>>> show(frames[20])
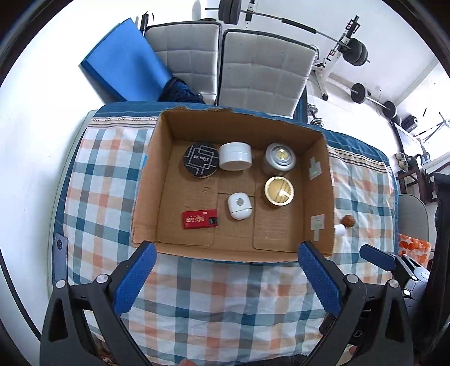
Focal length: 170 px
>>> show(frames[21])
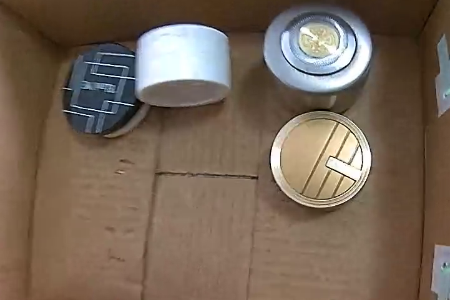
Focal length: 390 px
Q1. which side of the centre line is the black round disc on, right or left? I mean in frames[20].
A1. Right

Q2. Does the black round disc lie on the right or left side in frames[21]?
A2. Left

